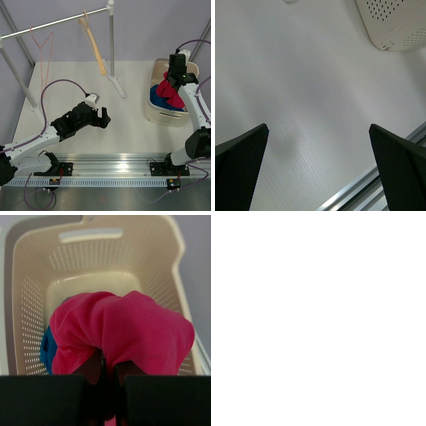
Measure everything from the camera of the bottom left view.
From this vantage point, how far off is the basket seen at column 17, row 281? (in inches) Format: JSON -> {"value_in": 10.1}
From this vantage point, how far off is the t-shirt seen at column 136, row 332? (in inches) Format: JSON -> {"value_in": 4.2}
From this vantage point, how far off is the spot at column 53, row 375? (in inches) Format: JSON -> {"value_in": 1.4}
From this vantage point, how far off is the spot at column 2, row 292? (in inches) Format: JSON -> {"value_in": 8.5}
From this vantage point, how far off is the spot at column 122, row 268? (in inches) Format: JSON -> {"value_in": 16.4}
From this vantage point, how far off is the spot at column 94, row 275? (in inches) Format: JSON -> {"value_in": 16.7}
